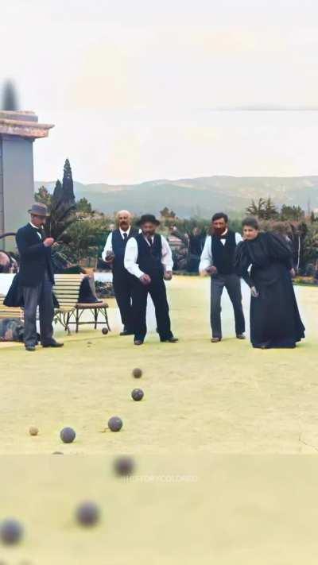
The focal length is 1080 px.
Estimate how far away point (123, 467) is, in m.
6.012
